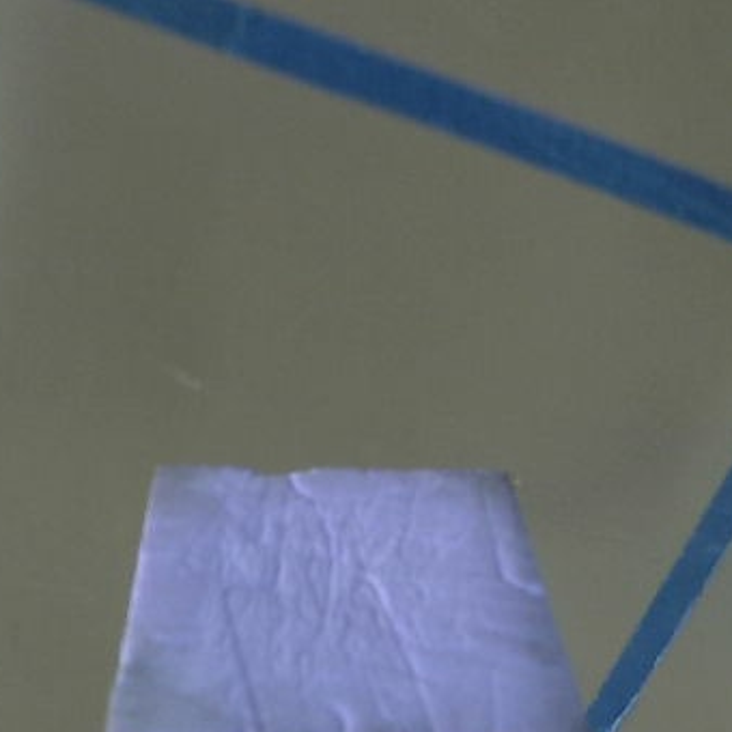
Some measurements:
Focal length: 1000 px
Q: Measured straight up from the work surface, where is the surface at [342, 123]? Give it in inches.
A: approx. 0.0in
